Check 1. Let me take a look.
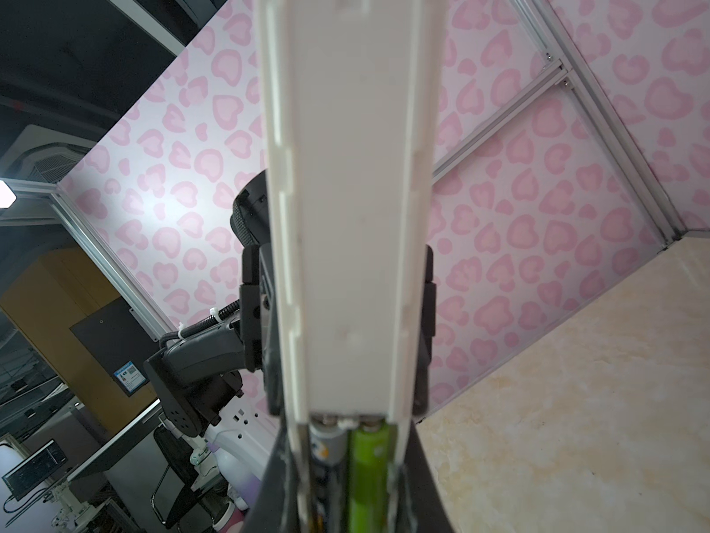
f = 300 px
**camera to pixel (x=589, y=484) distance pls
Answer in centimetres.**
~37.7 cm

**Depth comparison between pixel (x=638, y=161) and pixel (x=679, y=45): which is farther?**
Pixel (x=638, y=161)

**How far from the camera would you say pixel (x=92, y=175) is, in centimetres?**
~68.8 cm

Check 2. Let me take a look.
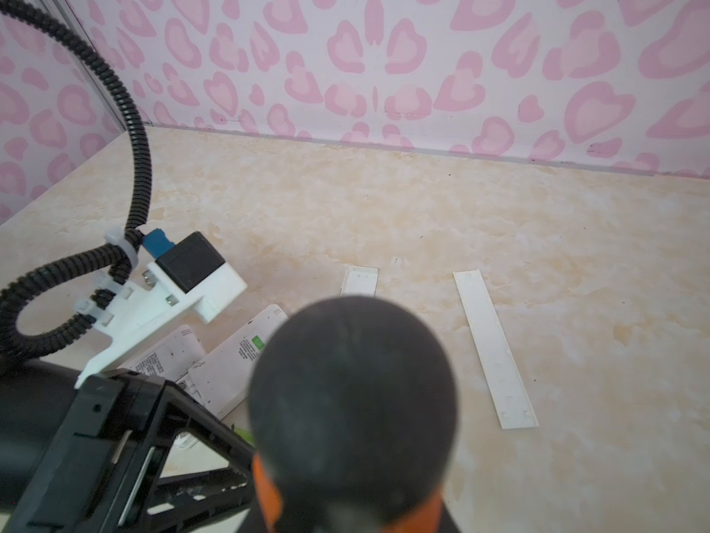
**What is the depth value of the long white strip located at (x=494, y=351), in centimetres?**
~28.5 cm

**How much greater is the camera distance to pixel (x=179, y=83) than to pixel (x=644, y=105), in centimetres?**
~18.9 cm

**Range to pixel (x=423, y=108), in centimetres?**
~47.6 cm

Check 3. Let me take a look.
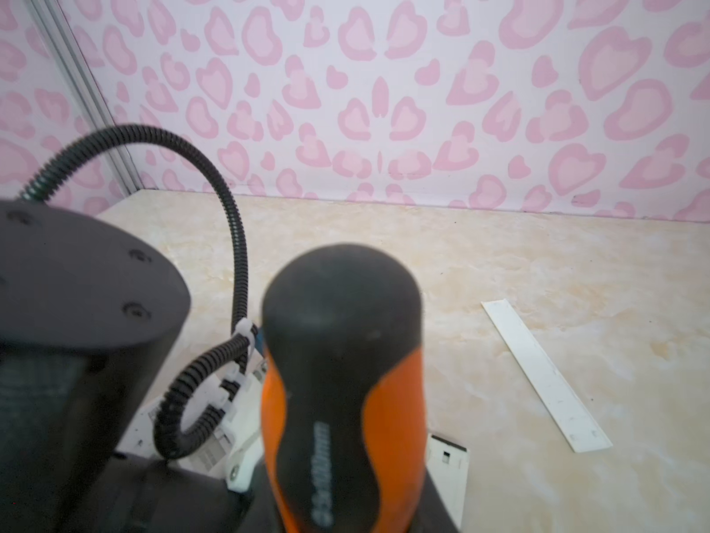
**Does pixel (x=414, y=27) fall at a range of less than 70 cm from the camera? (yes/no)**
Yes

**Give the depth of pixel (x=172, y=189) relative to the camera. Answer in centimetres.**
~69.8 cm

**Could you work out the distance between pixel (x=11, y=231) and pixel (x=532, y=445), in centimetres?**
~30.5 cm

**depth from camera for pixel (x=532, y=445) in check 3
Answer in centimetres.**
~23.3 cm

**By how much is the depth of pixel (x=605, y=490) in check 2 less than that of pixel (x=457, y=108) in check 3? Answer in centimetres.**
25.0 cm

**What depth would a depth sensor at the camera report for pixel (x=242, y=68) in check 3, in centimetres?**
~51.3 cm

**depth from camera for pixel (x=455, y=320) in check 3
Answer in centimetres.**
~32.9 cm

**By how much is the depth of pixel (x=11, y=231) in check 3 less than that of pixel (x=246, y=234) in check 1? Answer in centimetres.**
17.4 cm

